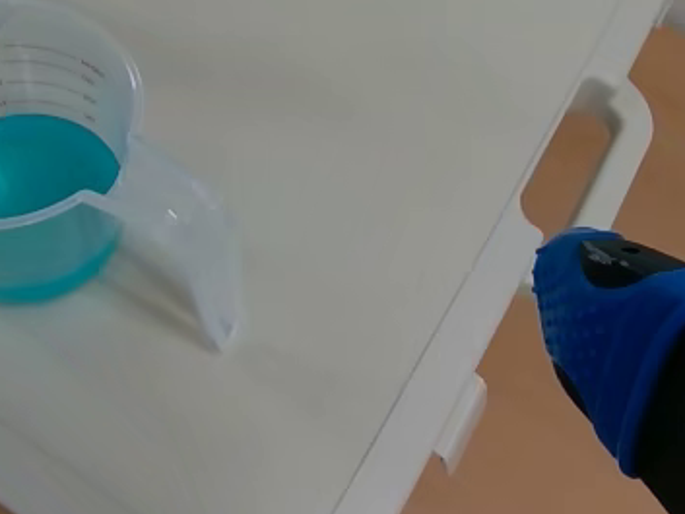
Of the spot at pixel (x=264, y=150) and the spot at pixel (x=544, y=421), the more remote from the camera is the spot at pixel (x=544, y=421).
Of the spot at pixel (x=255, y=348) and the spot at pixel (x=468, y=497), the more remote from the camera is the spot at pixel (x=468, y=497).
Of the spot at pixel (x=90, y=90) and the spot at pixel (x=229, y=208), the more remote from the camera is the spot at pixel (x=229, y=208).
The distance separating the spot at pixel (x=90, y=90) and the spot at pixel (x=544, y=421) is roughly 40 centimetres.
